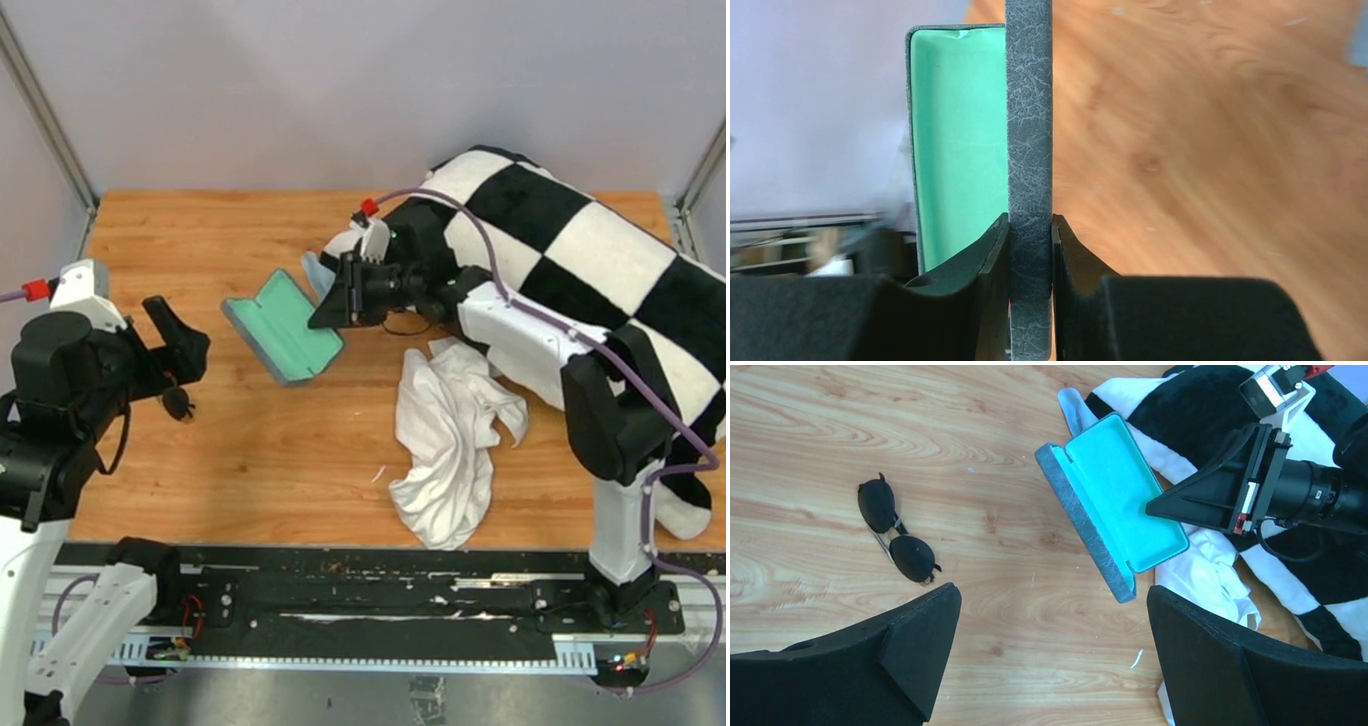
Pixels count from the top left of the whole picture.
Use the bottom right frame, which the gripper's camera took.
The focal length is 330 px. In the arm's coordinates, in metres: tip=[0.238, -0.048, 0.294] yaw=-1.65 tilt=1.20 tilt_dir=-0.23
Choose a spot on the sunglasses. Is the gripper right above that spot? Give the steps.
Sunglasses: pixel (895, 538)
Where the gripper would land: (974, 624)
Error right in the image ≈ -0.103 m
Error up in the image ≈ 0.093 m
Image right, in the arm's axes = (cos(yaw), sin(yaw)) = (cos(-1.65), sin(-1.65)) = (-0.079, -0.997)
Image up, in the arm's axes = (-sin(yaw), cos(yaw)) = (0.997, -0.079)
Move = error right × image right + error up × image up = -0.103 × (-0.079, -0.997) + 0.093 × (0.997, -0.079) = (0.101, 0.095) m
Goal = tip + move = (0.238, -0.048) + (0.101, 0.095) = (0.339, 0.047) m
Length of the move = √(0.101² + 0.095²) = 0.139 m
Lined up (within 0.02 m)? 0.139 ≥ 0.02, so no
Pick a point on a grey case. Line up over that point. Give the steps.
Grey case: pixel (1120, 500)
Where the gripper would land: (974, 624)
Error right in the image ≈ 0.122 m
Error up in the image ≈ 0.123 m
Image right, in the arm's axes = (cos(yaw), sin(yaw)) = (cos(-1.65), sin(-1.65)) = (-0.079, -0.997)
Image up, in the arm's axes = (-sin(yaw), cos(yaw)) = (0.997, -0.079)
Move = error right × image right + error up × image up = 0.122 × (-0.079, -0.997) + 0.123 × (0.997, -0.079) = (0.113, -0.131) m
Goal = tip + move = (0.238, -0.048) + (0.113, -0.131) = (0.351, -0.179) m
Length of the move = √(0.113² + (-0.131)²) = 0.173 m
Lined up before the move (within 0.02 m)? 0.173 ≥ 0.02, so no
